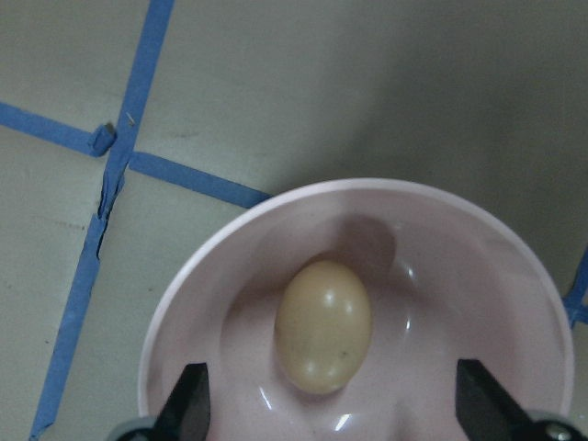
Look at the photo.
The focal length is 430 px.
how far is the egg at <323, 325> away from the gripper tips Roughly 2cm
